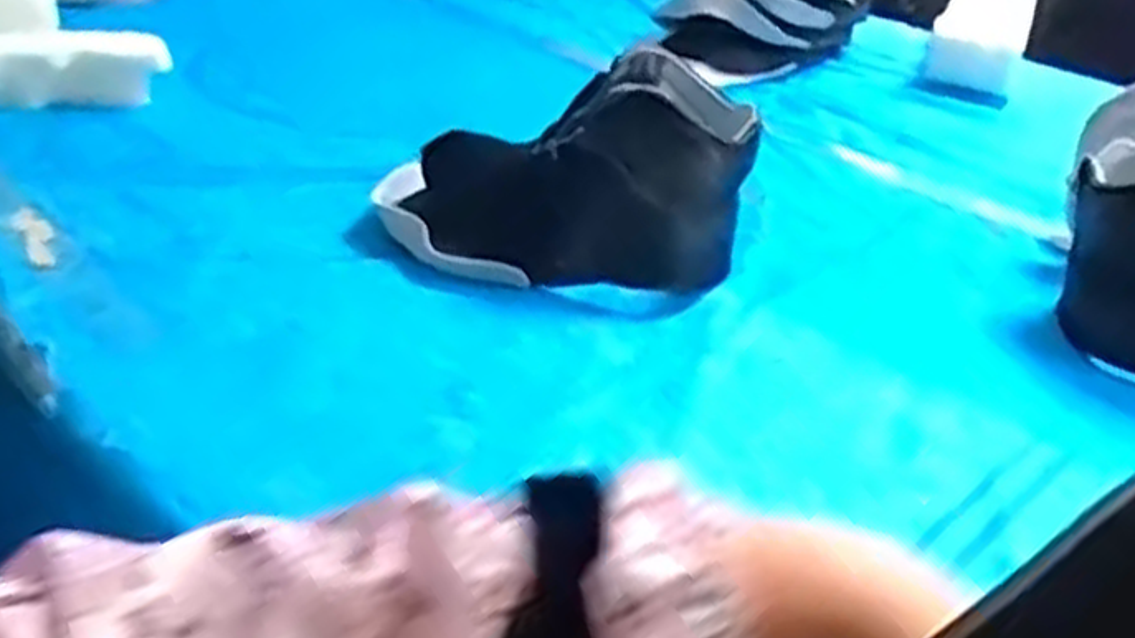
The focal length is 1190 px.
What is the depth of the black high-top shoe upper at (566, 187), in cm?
85.7
